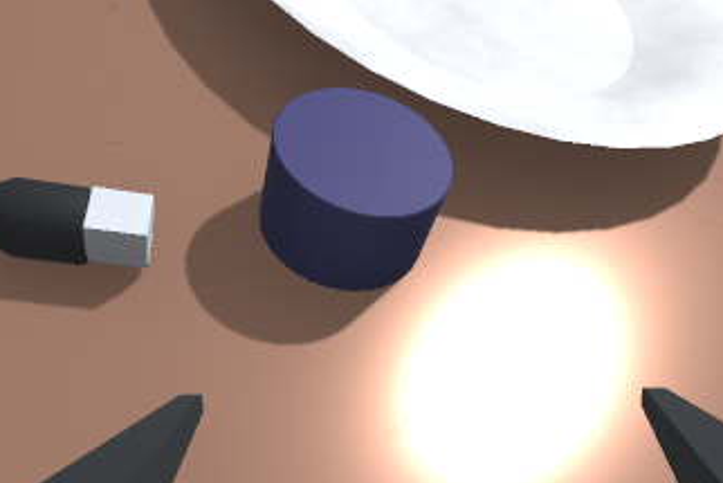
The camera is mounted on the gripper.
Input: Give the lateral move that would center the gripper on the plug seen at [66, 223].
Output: left: 7.6 cm
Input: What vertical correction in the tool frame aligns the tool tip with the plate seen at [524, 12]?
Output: up: 7.3 cm
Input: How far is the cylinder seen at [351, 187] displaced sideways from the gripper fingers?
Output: left: 1.6 cm
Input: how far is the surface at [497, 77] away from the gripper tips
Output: 15.0 cm
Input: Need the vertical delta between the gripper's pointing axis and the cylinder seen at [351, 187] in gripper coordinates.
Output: up: 3.5 cm
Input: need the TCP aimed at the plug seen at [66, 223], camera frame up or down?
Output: up
